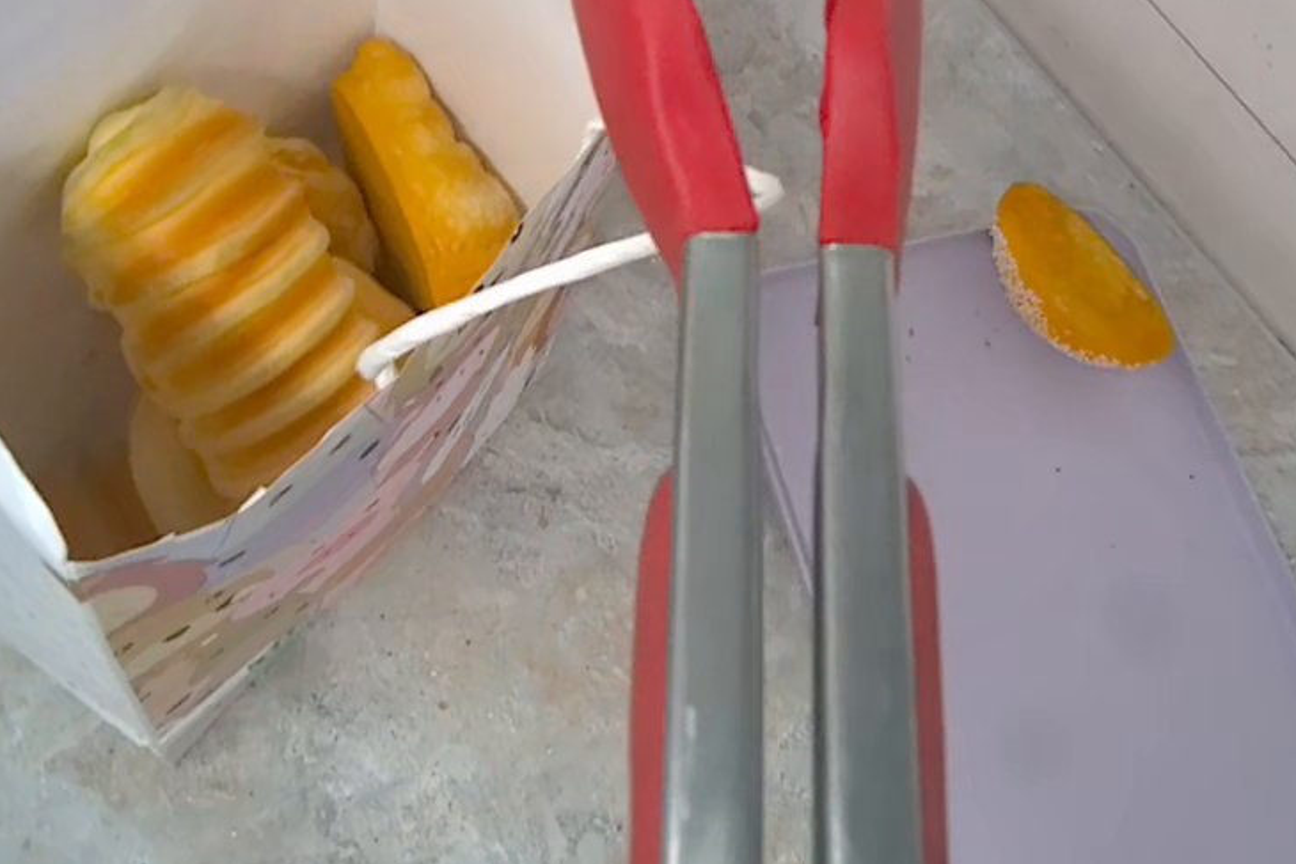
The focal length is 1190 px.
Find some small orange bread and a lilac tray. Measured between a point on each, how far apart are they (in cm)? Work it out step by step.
Small orange bread: at (1080, 291), depth ≈ 61.6 cm
Lilac tray: at (1161, 779), depth ≈ 57.4 cm
Offset across the image ≈ 22.0 cm
Depth offset = 61.6 − 57.4 = 4.2 cm
Total distance = √(offset across the image² + depth offset²) = √(22.0² + 4.2²) = 22.4 cm
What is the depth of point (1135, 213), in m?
0.726
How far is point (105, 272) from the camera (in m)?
0.340
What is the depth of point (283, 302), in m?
0.364
